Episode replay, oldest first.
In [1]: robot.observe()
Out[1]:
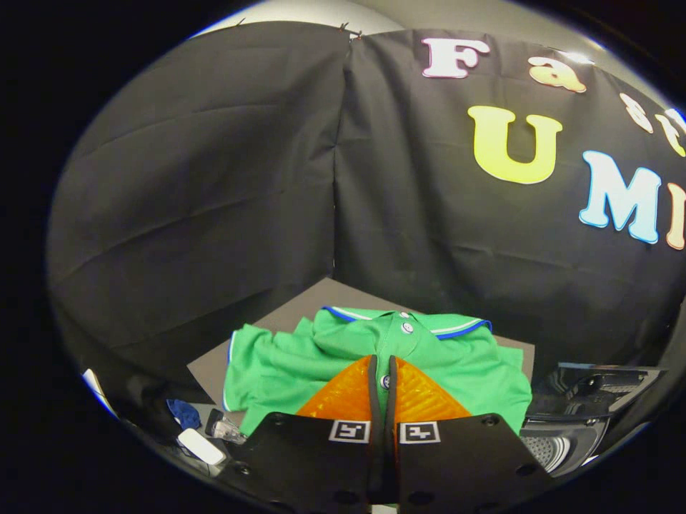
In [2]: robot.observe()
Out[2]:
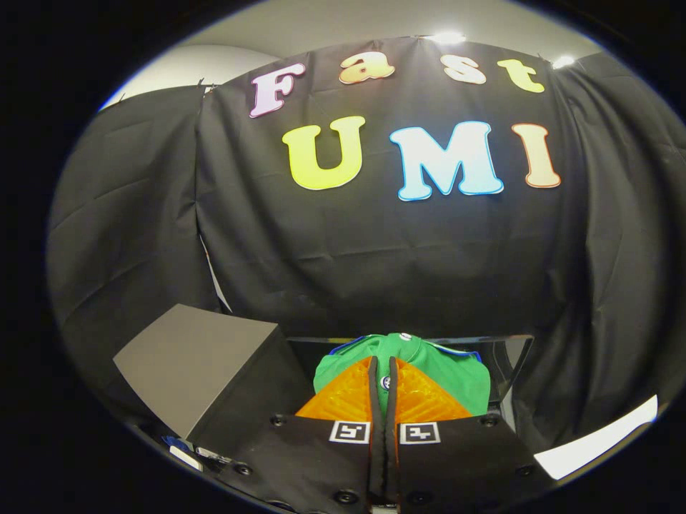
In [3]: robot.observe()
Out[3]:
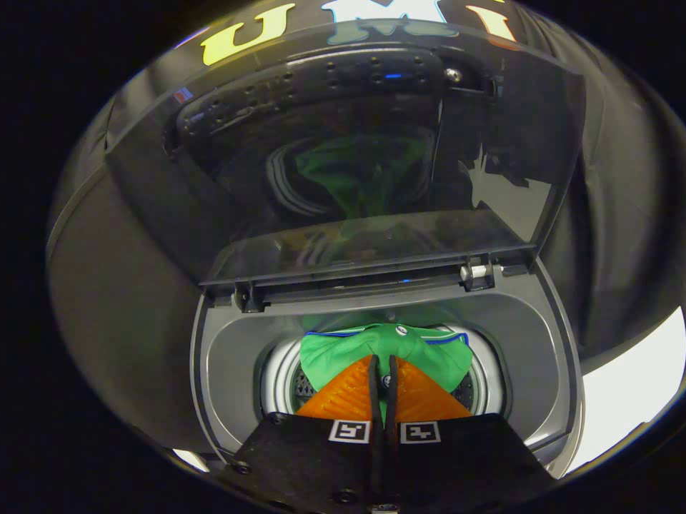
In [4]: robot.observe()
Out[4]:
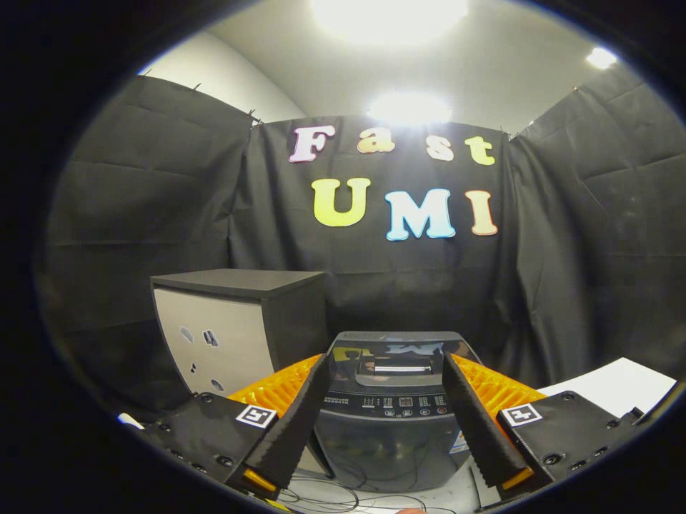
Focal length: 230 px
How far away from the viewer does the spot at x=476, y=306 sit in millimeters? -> 1044mm
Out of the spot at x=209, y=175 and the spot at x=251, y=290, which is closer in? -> the spot at x=251, y=290
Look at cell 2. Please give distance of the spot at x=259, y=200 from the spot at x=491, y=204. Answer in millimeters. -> 870mm
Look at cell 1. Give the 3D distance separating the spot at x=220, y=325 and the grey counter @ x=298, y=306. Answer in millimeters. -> 530mm
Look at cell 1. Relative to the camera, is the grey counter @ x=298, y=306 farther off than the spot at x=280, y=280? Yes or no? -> no
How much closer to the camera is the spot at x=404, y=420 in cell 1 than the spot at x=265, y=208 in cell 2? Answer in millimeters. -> 804mm
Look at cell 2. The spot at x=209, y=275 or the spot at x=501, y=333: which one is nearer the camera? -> the spot at x=501, y=333
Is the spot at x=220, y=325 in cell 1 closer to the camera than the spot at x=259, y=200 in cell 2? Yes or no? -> yes
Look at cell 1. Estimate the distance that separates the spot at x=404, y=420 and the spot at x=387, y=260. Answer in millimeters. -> 822mm
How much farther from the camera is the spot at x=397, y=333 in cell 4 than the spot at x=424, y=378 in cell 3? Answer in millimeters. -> 499mm
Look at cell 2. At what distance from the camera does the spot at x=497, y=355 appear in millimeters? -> 227mm
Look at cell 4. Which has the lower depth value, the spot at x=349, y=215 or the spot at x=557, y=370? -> the spot at x=557, y=370
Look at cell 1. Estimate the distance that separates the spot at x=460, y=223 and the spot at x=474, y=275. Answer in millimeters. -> 221mm
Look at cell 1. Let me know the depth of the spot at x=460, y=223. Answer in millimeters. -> 689mm
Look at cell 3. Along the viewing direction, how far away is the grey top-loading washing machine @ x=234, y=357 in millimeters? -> 212mm
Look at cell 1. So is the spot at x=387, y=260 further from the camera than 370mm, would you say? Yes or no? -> yes
